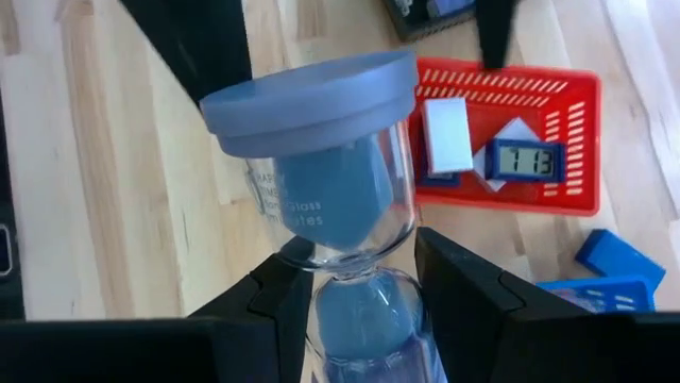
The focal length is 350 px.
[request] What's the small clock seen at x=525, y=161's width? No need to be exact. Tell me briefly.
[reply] Something like 3 cm.
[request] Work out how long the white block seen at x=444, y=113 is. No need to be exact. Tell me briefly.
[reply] Somewhere around 6 cm.
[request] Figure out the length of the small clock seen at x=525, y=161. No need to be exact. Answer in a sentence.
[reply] That's around 6 cm.
